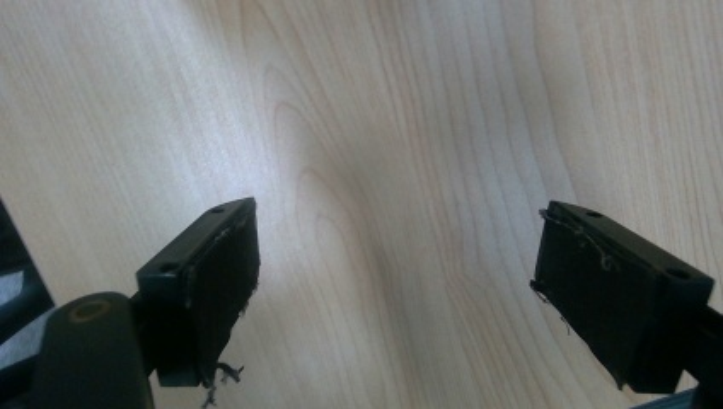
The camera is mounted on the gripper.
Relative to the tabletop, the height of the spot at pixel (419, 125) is 0.0 inches.
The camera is 6.5 inches above the tabletop.
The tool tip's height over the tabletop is 2.2 inches.
